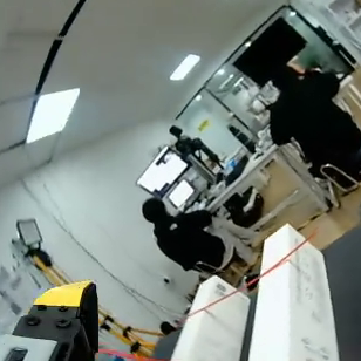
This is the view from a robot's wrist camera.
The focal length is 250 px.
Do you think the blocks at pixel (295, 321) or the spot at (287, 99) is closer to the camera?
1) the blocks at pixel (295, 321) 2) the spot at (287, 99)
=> 1) the blocks at pixel (295, 321)
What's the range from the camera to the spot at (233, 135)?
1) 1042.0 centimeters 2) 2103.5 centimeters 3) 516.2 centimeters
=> 3) 516.2 centimeters
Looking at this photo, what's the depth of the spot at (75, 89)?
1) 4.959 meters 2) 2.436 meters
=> 2) 2.436 meters
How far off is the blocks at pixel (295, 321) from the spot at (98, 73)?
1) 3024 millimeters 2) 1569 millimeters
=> 1) 3024 millimeters
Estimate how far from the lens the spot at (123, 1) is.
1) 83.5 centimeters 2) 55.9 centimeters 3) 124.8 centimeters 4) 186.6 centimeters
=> 4) 186.6 centimeters
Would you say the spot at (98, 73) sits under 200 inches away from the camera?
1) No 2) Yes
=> 2) Yes
